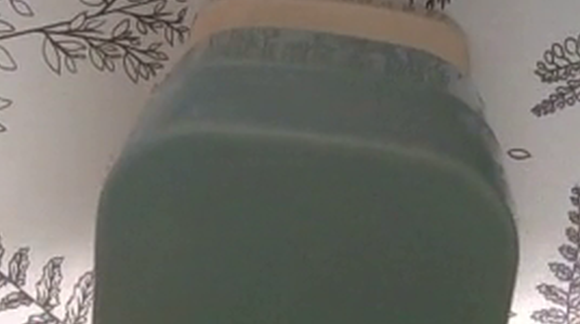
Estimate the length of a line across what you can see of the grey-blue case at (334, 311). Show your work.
Physical span ~ 3.2 cm
Edges: (96, 300), (507, 319)
Span in the image = sqrt((507 - 96)**2 + (319 - 300)**2) = 411 px
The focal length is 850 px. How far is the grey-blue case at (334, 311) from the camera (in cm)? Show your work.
Distance = focal length * physical span / span in the image = 850 * 3.2 / 411 = 6.6 cm
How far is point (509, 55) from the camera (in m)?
0.12
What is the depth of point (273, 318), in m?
0.07
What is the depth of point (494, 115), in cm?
12.4
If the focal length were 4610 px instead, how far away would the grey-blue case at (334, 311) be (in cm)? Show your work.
Distance = focal length * physical span / span in the image = 4610 * 3.2 / 411 = 35.9 cm
